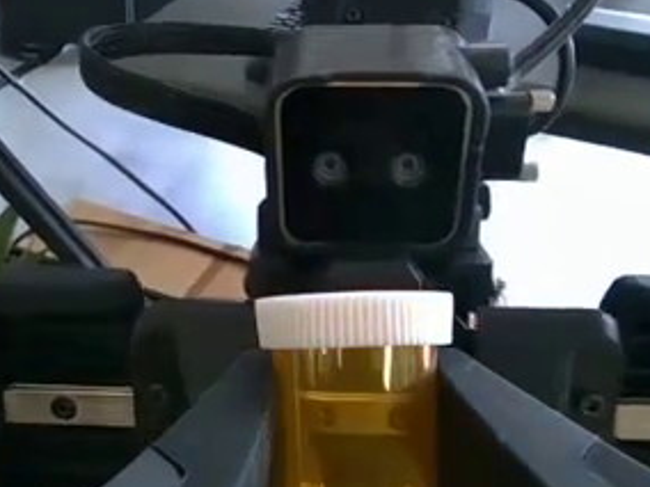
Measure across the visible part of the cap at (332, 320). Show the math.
Real span ≈ 2.6 cm
Edges: (257, 322), (452, 317)
Apparent span = √((452 - 257)² + (322 - 317)²) = 195 px
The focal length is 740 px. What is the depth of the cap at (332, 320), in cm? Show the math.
Distance = focal length × real span / apparent span = 740 × 2.6 / 195 = 9.9 cm
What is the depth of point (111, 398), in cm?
16.1
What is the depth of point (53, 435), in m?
0.162
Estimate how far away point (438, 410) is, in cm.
9.4
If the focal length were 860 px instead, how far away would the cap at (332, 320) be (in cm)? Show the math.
Distance = focal length × real span / apparent span = 860 × 2.6 / 195 = 11.5 cm
